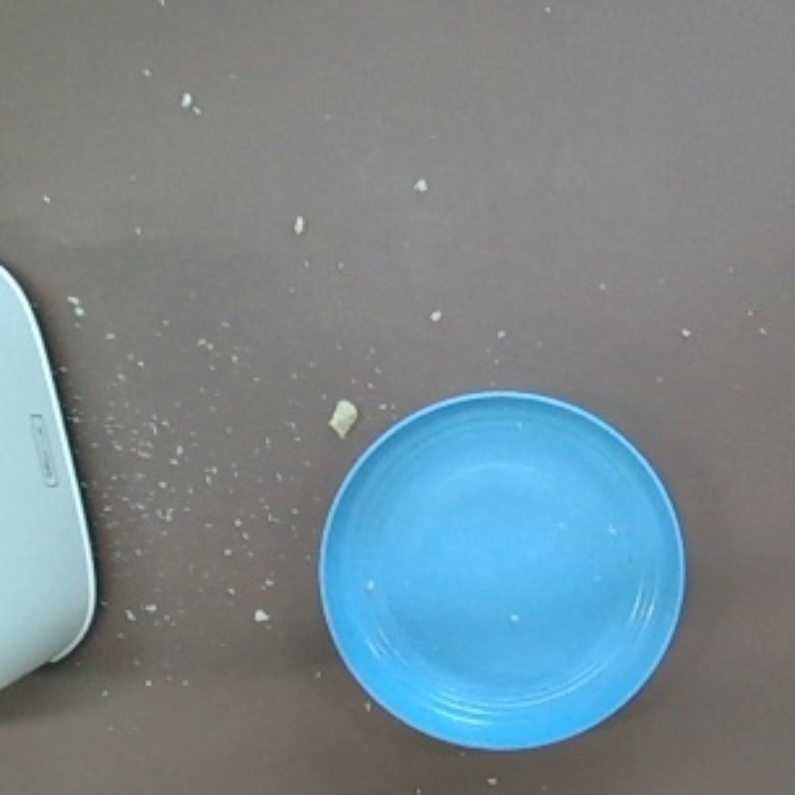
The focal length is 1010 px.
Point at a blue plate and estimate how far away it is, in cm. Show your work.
Position in the image: (499, 569)
Opposite edges: (319, 570), (686, 570)
Apparent span = 686 − 319 = 367 px
Real span ≈ 20.0 cm
Depth = focal length × real span ÷ apparent span = 1010 × 20.0 ÷ 367 = 55.0 cm
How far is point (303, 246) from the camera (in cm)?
54.5
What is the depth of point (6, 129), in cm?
53.2
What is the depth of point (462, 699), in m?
0.573
